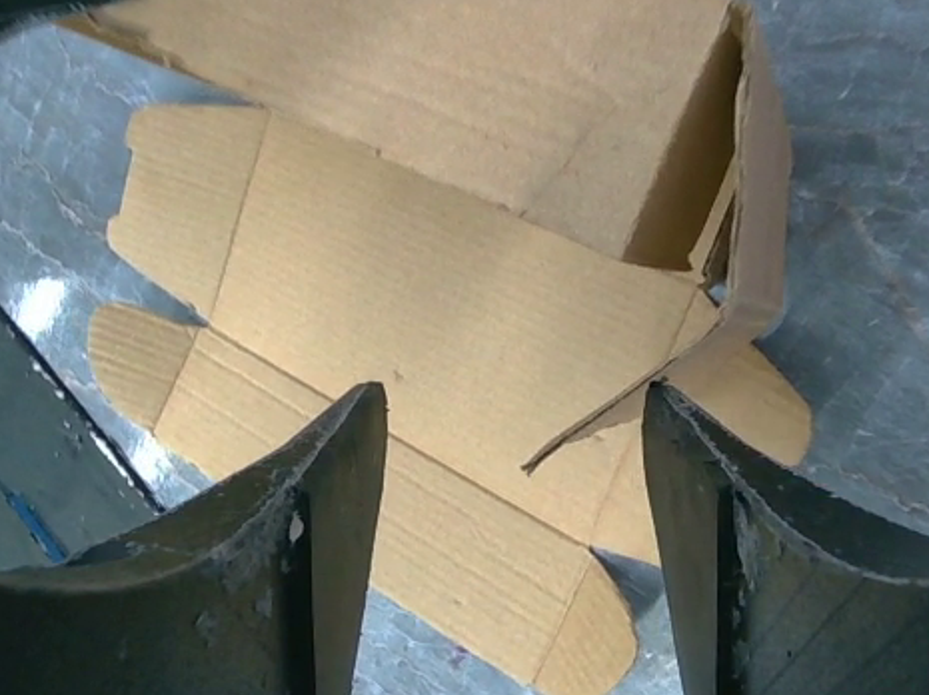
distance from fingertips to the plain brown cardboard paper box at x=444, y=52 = 3 in
